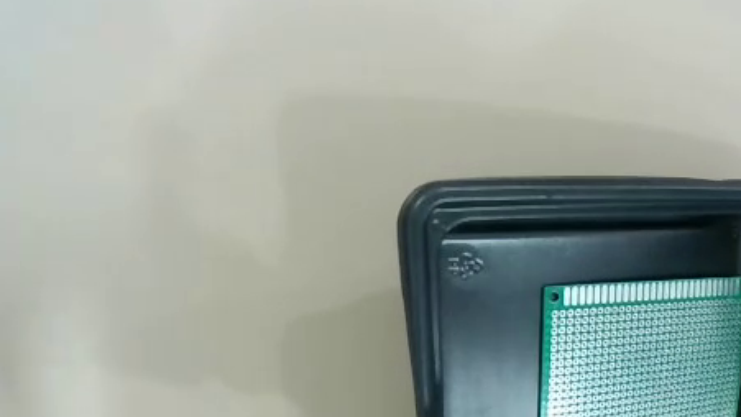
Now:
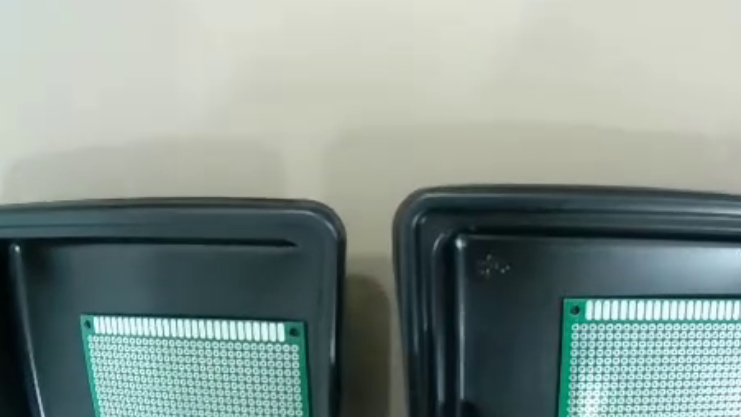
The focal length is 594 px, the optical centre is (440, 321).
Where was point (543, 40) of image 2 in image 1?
[21, 96]
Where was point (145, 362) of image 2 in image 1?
out of view
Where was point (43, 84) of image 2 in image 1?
out of view
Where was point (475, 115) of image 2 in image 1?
out of view
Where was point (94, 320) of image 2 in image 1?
out of view
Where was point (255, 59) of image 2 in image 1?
out of view
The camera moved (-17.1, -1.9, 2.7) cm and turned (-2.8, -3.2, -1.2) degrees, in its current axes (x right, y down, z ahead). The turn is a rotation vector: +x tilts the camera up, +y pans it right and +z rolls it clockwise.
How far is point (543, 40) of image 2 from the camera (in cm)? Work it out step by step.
Match in image 1: (21, 96)
Lens distortion: too large to triangulate
Depth ≈ 14.7 cm
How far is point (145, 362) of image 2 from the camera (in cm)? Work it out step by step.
Match in image 1: out of view, so can't triangulate
Depth ≈ 17.3 cm
